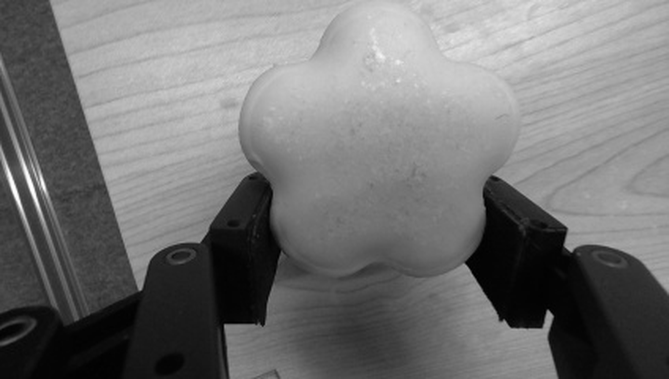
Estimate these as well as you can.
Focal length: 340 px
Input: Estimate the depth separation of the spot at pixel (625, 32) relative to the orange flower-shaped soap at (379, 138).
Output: The camera's distance to the spot at pixel (625, 32) is greater than its distance to the orange flower-shaped soap at (379, 138) by 3.6 cm.
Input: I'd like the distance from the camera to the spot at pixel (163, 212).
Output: In camera coordinates, the spot at pixel (163, 212) has a depth of 11.8 cm.
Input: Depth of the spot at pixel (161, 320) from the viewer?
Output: The spot at pixel (161, 320) lies at roughly 5.4 cm from the camera.
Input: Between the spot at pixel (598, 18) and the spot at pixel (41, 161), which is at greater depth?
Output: Between the spot at pixel (598, 18) and the spot at pixel (41, 161), the more distant from the lens is the spot at pixel (41, 161).
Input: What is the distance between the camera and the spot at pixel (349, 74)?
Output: From where the picture was taken, the spot at pixel (349, 74) is about 7.2 cm away.
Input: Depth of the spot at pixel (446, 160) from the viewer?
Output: The spot at pixel (446, 160) is at a depth of 7.4 cm.
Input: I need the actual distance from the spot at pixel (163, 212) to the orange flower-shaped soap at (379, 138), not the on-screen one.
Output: The vector from the spot at pixel (163, 212) to the orange flower-shaped soap at (379, 138) has a length of 8.5 cm.
